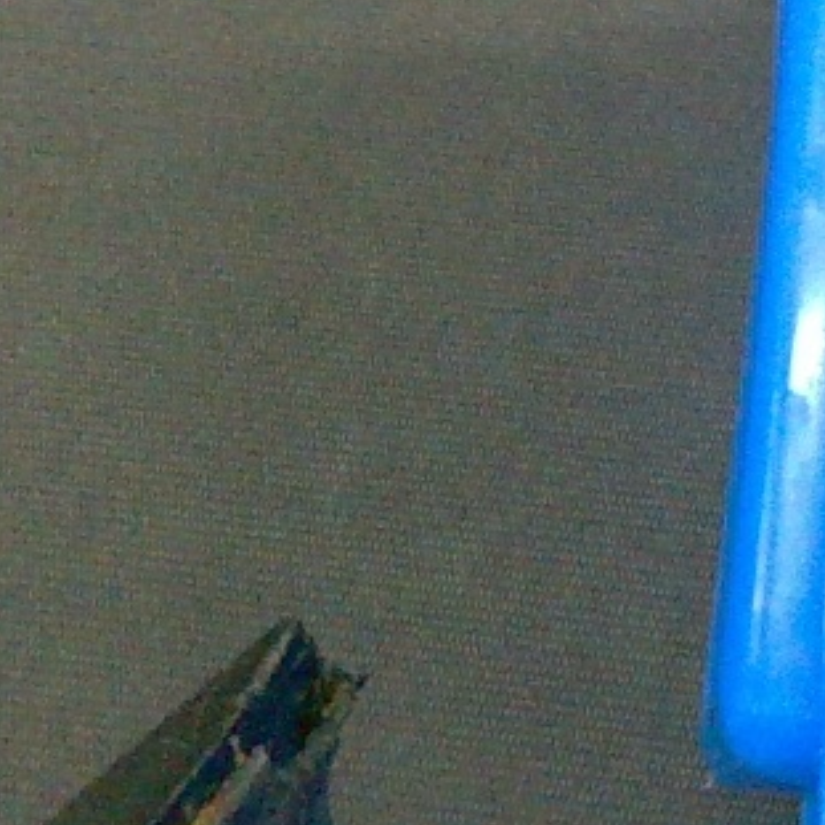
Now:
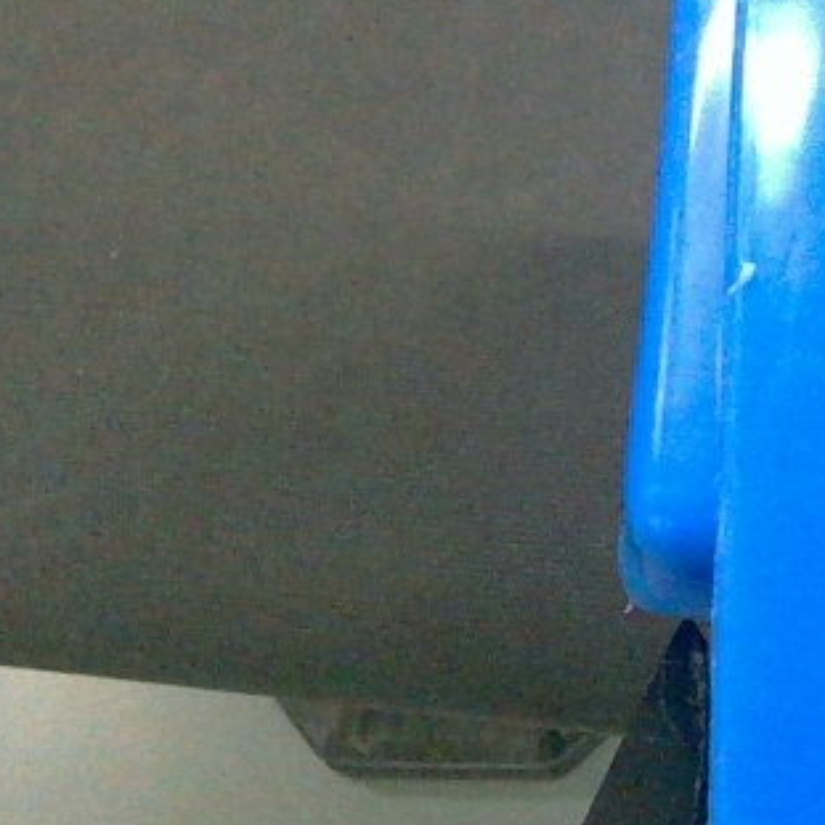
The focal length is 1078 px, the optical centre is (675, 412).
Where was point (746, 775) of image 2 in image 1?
moved
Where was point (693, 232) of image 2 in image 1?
moved
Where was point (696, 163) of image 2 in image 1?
moved
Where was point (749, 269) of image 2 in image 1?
moved
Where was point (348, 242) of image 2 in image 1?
[242, 486]
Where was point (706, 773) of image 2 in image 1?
on the gripper
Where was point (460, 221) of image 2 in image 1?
[424, 452]
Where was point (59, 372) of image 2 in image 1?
out of view
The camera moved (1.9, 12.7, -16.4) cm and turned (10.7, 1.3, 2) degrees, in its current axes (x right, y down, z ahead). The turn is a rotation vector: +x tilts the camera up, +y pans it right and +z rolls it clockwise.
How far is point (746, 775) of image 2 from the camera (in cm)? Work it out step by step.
Same point in image 1: it moved, so can't triangulate
Depth ≈ 6.6 cm
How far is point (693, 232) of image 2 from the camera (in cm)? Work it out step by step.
Same point in image 1: it moved, so can't triangulate
Depth ≈ 7.9 cm
